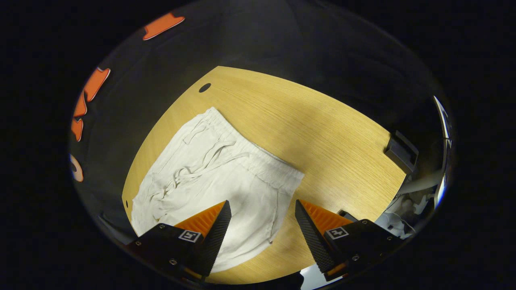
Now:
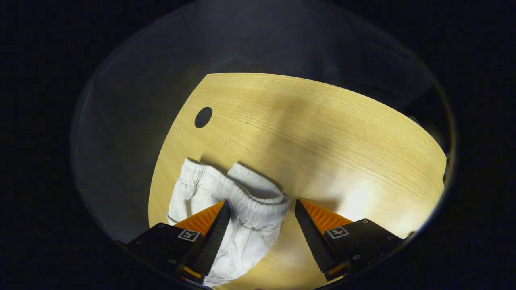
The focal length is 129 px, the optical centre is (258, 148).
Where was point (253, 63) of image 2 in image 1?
[254, 64]
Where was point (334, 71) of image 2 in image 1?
[319, 78]
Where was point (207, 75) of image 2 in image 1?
[217, 66]
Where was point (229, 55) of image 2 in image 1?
[238, 55]
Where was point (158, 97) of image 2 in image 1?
[181, 72]
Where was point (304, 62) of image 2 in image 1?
[294, 68]
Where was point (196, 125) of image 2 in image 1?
[200, 94]
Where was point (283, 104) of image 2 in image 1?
[250, 85]
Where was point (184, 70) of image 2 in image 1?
[204, 59]
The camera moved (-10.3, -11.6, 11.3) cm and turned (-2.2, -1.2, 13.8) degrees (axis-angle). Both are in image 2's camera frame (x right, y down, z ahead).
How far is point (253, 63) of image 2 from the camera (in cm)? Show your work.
Same point in image 1: (254, 64)
Lens distortion: too large to triangulate
Estimated depth ≈ 36.3 cm
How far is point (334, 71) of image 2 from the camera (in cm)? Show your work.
Same point in image 1: (319, 78)
Lens distortion: too large to triangulate
Estimated depth ≈ 36.7 cm
